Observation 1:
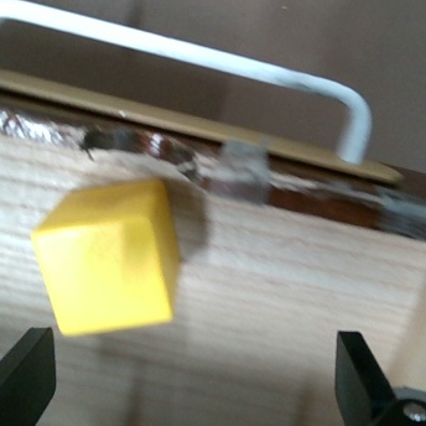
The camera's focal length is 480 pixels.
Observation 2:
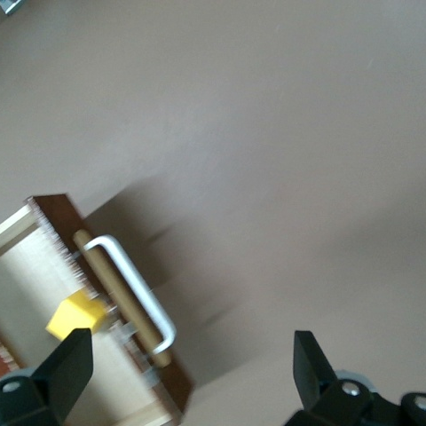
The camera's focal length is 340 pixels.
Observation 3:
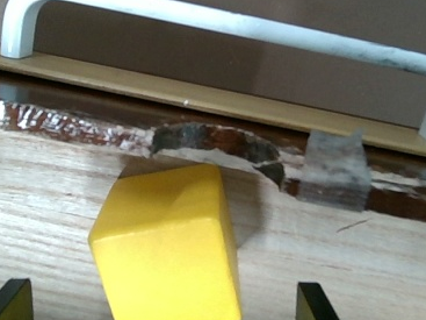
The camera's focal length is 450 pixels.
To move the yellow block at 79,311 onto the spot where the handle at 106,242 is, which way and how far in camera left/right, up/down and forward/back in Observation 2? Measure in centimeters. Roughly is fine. 3 cm to the right; 9 cm up; 0 cm forward.
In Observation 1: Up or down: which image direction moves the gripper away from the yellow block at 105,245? Down.
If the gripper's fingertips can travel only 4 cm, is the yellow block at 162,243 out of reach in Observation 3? No.
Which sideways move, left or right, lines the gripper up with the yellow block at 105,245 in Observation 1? Left.
